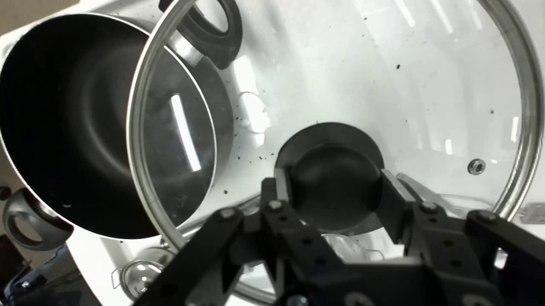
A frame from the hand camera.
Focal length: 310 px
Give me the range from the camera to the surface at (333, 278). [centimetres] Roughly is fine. 8 centimetres
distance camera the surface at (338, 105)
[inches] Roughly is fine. 15 inches
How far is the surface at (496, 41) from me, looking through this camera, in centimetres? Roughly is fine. 33 centimetres
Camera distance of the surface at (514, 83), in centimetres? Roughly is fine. 34 centimetres
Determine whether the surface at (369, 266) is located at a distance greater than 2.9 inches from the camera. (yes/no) yes
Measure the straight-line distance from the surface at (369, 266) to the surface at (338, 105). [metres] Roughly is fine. 0.30 metres
